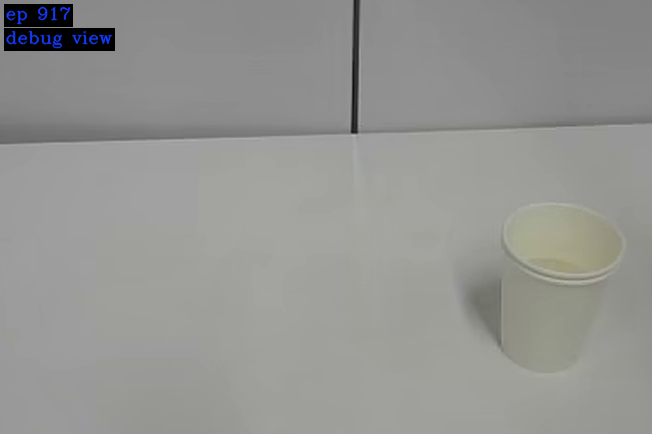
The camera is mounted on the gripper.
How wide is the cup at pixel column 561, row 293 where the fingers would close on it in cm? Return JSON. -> {"result_cm": 6.2}
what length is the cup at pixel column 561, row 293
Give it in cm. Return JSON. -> {"result_cm": 10.7}
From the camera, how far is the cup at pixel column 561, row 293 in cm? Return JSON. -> {"result_cm": 45.4}
